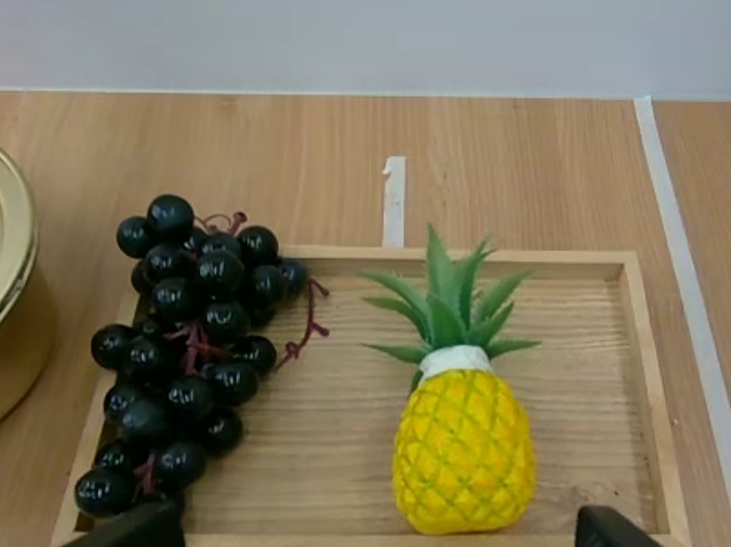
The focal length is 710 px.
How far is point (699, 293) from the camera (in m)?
0.392
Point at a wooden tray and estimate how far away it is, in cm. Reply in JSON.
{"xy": [302, 497], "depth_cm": 31.3}
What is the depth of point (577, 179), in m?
0.434
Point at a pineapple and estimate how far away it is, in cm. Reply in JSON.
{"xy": [464, 457], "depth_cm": 26.6}
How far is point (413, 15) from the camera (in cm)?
42.2
